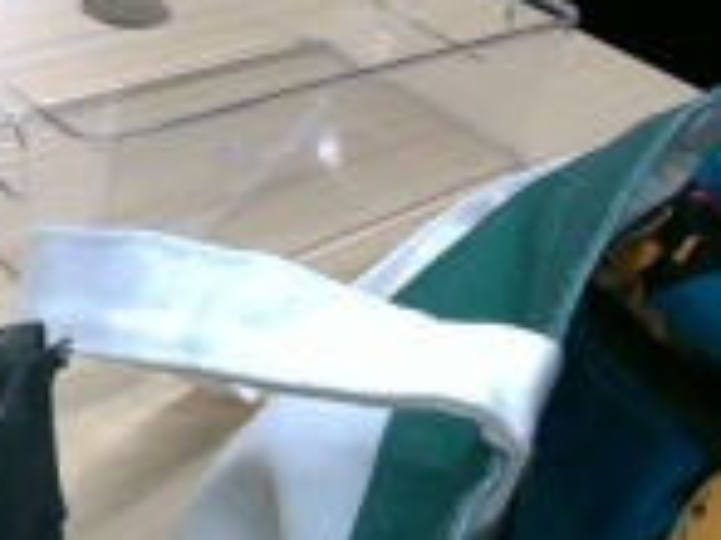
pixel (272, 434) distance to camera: 0.21 m
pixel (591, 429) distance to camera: 0.25 m
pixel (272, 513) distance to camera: 0.20 m
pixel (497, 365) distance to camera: 0.16 m
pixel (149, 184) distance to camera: 0.32 m
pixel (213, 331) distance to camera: 0.17 m
